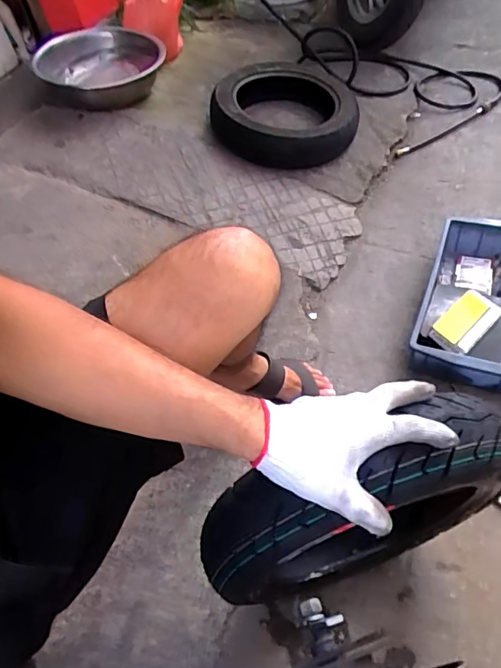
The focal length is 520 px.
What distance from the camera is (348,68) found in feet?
5.50

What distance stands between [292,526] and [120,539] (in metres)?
0.43

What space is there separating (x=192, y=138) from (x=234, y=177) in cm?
19.1

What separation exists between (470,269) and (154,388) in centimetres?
89.9

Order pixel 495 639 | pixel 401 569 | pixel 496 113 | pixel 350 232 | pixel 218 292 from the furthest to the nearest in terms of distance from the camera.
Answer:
pixel 496 113 > pixel 350 232 > pixel 401 569 > pixel 495 639 > pixel 218 292

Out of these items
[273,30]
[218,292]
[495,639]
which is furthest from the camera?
[273,30]

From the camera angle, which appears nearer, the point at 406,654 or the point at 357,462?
the point at 357,462

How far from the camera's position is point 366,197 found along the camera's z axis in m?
1.31

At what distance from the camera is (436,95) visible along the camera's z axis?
1570 mm

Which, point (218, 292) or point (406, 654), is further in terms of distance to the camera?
point (406, 654)

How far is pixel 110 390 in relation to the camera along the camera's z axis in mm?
410

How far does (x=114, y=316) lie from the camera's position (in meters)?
0.47

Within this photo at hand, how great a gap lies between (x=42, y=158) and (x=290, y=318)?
784 mm

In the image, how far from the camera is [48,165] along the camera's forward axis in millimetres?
1295

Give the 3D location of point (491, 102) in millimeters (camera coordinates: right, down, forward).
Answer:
(702, -675, 1502)

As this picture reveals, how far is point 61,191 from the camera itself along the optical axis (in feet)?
4.08

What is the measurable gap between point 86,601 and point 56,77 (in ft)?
4.74

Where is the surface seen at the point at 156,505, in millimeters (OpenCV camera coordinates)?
(-150, 273, 822)

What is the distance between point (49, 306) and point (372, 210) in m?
1.06

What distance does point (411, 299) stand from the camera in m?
1.09

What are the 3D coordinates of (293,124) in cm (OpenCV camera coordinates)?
(11.4, -55.4, 136.7)

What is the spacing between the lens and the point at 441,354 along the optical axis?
0.90 metres

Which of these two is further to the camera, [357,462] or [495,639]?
[495,639]
